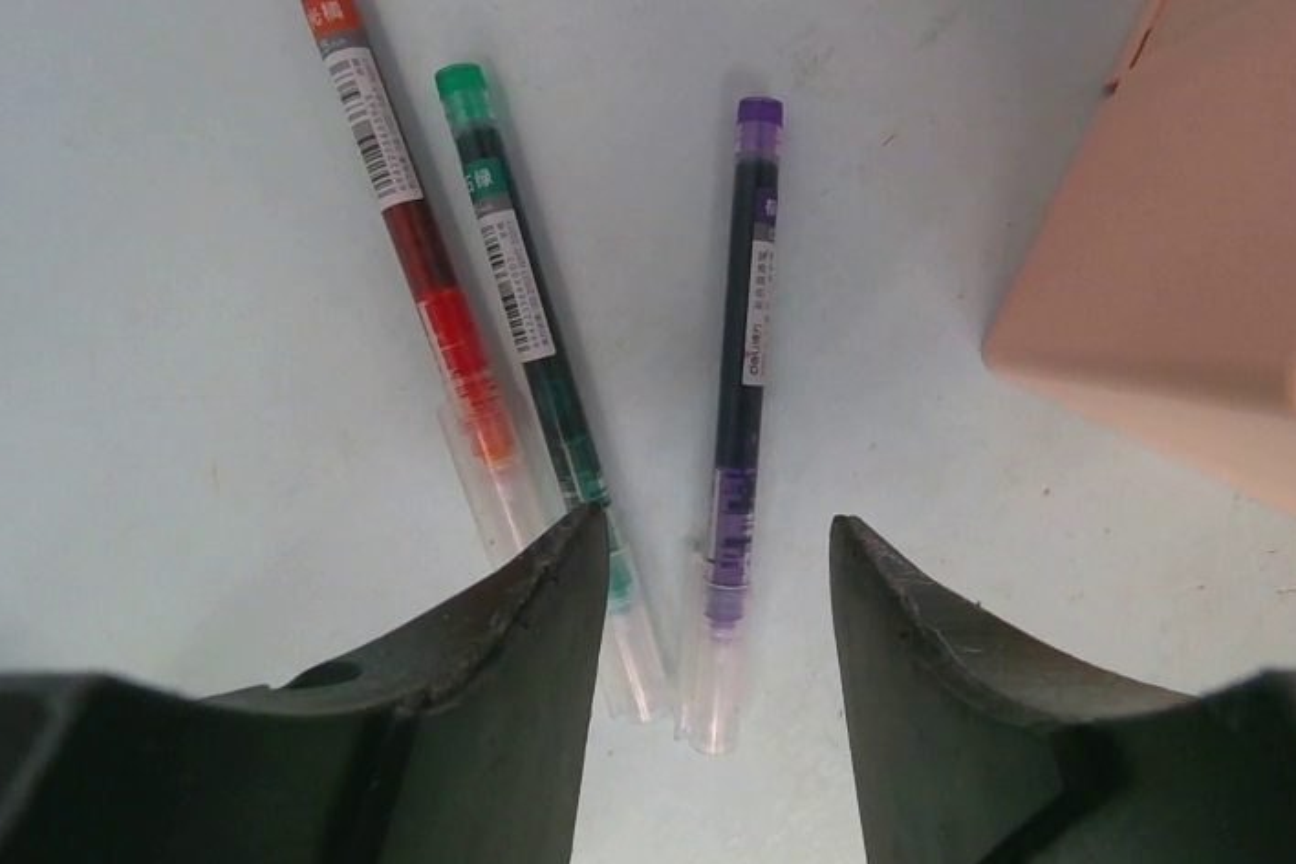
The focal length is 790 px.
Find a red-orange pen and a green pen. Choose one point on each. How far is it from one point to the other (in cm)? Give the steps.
Red-orange pen: at (476, 425), depth ≈ 16.1 cm
Green pen: at (634, 681), depth ≈ 17.7 cm
Gap in the image plane ≈ 6.5 cm
Depth gap = 17.7 - 16.1 = 1.6 cm
Distance = √(gap in the image plane² + depth gap²) = √(6.5² + 1.6²) = 6.7 cm
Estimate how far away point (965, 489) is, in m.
0.18
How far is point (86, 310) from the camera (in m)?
0.16
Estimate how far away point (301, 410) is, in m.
0.17
